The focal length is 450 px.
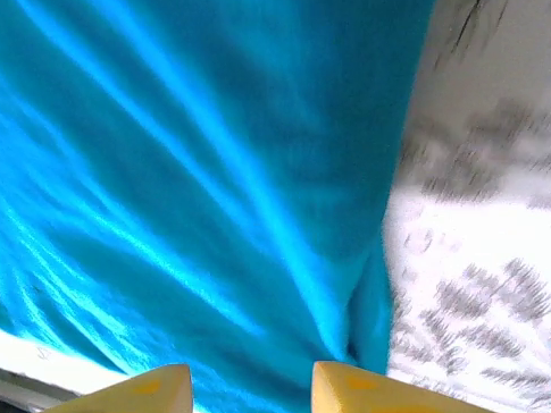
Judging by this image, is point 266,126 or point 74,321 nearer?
point 266,126

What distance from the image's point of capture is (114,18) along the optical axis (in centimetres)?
11.0

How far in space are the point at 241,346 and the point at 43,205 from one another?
87mm

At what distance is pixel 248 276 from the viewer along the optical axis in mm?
140

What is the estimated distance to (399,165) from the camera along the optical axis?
0.121 meters

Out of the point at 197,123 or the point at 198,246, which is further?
the point at 198,246

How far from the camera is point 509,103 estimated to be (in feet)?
0.346

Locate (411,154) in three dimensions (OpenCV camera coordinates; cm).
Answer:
(3.5, -1.3, 11.9)

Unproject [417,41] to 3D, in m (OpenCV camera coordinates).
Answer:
(0.031, -0.037, 0.101)

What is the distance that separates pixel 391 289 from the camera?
140mm

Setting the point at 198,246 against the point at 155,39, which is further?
the point at 198,246

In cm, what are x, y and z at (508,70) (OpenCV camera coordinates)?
(5.2, -3.0, 10.2)

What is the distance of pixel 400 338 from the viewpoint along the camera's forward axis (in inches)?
5.82

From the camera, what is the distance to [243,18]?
10.0 cm

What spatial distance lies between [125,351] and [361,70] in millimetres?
142

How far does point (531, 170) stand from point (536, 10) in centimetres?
3.6

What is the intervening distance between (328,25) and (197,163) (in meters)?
0.052

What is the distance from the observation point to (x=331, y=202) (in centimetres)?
11.6

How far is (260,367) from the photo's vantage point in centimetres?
15.8

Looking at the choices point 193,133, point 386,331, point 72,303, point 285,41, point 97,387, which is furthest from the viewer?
point 97,387

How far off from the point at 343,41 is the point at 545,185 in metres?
0.061

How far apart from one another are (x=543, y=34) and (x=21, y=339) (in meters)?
0.280

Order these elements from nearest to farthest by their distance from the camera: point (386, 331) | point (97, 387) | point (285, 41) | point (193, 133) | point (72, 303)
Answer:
point (285, 41)
point (193, 133)
point (386, 331)
point (72, 303)
point (97, 387)
